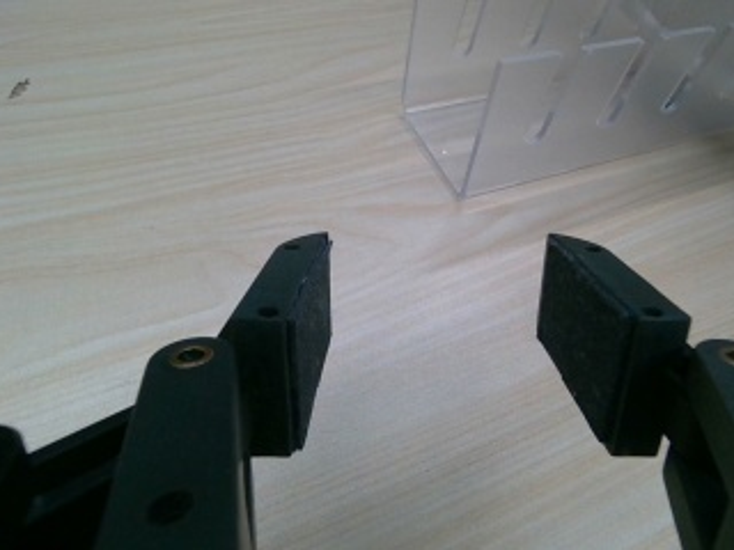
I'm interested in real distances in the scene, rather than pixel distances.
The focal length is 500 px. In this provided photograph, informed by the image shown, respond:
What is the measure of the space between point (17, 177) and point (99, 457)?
191mm

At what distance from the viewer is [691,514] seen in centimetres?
6.5

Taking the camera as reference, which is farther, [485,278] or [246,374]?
[485,278]

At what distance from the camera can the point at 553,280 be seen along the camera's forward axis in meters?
0.107

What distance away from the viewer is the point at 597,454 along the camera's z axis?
15.8cm

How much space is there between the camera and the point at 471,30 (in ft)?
0.780

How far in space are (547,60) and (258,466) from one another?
6.57 inches

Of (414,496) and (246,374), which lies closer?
(246,374)

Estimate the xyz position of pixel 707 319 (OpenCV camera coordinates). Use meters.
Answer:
(0.138, 0.018, 0.191)

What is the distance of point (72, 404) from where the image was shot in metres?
0.160

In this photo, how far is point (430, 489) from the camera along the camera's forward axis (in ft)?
0.491

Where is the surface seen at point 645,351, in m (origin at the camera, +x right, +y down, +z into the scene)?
(0.044, 0.012, 0.076)

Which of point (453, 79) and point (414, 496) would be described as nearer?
point (414, 496)

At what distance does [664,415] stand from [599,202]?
0.560ft

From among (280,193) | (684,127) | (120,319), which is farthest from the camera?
(684,127)

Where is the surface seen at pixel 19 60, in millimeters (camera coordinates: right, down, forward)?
(-173, -107, 261)

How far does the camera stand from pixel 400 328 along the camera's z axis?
182 mm

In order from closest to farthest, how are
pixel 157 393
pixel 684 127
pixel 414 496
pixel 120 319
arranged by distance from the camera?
pixel 157 393
pixel 414 496
pixel 120 319
pixel 684 127

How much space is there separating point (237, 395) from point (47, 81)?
0.255m

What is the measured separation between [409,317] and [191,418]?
5.06 inches

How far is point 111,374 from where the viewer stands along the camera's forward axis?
166 millimetres

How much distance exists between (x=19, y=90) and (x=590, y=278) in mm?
274

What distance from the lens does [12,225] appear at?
199 mm
